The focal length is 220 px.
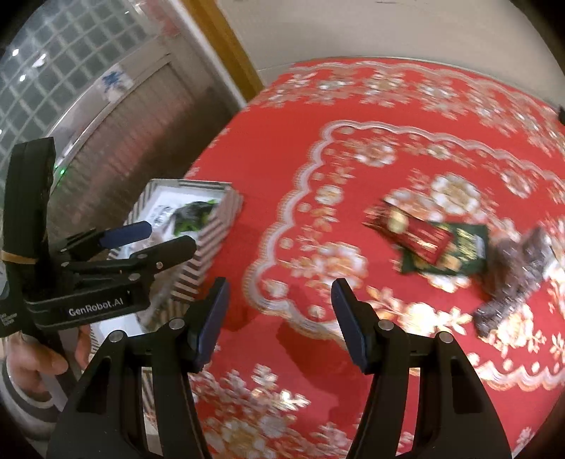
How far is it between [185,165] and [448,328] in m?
0.664

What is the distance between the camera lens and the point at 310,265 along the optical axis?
201mm

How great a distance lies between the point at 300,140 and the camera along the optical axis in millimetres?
295

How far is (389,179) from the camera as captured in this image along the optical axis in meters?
0.210

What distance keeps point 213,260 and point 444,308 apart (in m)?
0.243

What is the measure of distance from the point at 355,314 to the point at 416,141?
244mm

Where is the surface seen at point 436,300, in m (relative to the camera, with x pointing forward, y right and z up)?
(0.140, 0.130, -0.057)

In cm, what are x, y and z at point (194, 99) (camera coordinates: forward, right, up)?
(51.7, -24.8, 38.6)

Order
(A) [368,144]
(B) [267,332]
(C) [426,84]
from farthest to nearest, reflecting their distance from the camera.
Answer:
(C) [426,84] → (A) [368,144] → (B) [267,332]

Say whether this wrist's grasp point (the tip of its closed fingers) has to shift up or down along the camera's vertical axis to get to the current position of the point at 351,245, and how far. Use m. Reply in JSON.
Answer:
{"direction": "up", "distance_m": 0.023}

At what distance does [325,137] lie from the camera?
0.279m

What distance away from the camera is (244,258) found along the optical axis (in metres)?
0.234

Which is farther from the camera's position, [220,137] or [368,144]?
[220,137]

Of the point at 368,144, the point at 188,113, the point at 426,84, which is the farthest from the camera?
the point at 188,113

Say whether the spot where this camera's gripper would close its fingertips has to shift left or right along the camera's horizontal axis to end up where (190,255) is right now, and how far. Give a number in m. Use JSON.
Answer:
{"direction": "left", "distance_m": 0.067}

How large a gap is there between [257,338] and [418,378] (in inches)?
5.85

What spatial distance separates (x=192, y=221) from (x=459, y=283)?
29.1 cm

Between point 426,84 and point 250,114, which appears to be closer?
point 426,84

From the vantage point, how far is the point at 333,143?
0.267 meters

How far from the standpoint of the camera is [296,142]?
0.296 m

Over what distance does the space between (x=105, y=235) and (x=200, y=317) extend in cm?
15.5

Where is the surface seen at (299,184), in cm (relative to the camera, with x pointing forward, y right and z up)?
(25.3, 2.4, 5.5)

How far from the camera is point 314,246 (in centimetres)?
20.9

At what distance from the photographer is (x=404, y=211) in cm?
17.4

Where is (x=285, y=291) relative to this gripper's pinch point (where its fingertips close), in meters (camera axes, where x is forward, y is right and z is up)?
(0.069, 0.004, -0.019)

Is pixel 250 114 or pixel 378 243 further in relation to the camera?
pixel 250 114

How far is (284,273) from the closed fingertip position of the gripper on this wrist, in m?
0.079
